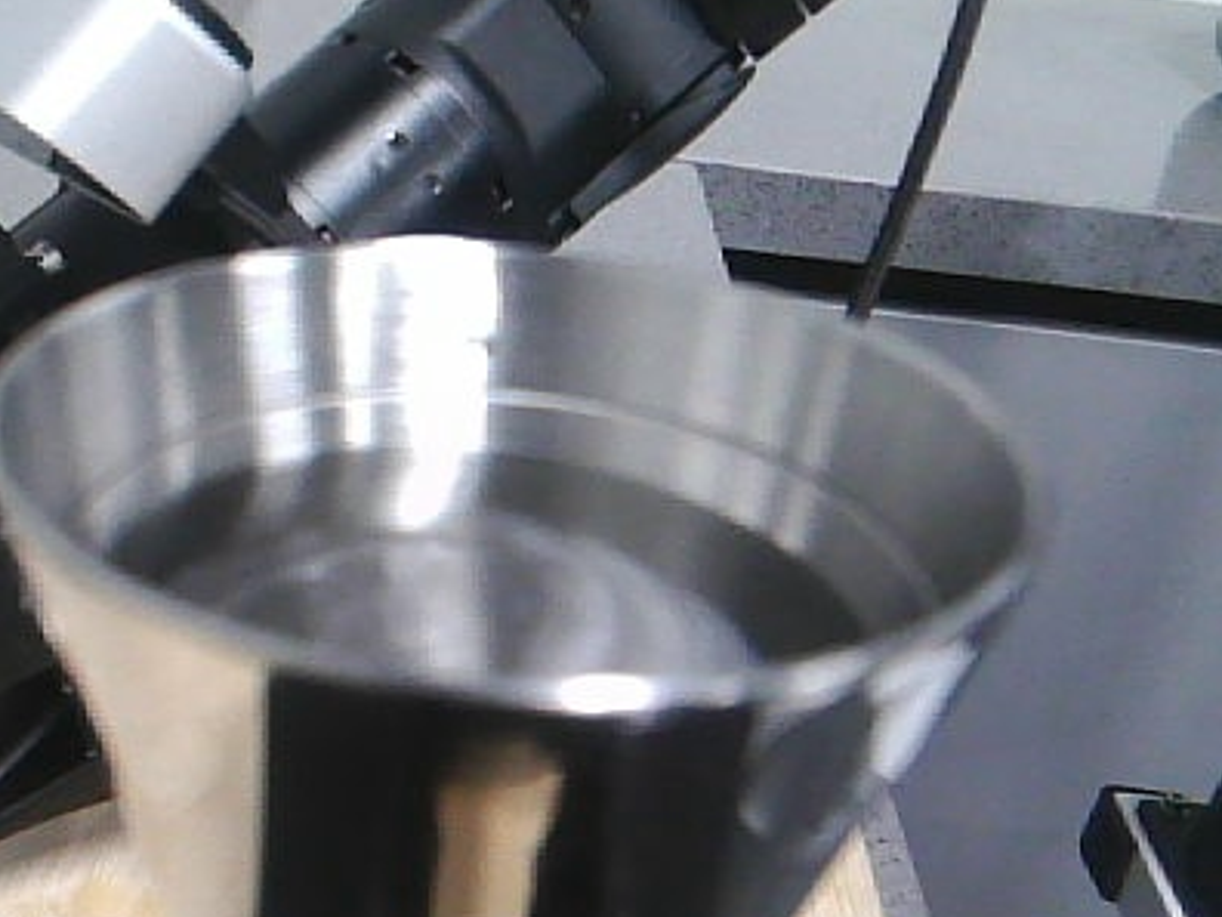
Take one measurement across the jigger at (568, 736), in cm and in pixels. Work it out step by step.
True size: about 4.4 cm
Edges: (162, 897), (1026, 555)
Size in pixels = sqrt((1026 - 162)^2 + (897 - 555)^2) = 929 px
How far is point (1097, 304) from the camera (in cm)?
76.4
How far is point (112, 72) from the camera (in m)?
0.20
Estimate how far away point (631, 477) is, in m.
0.10
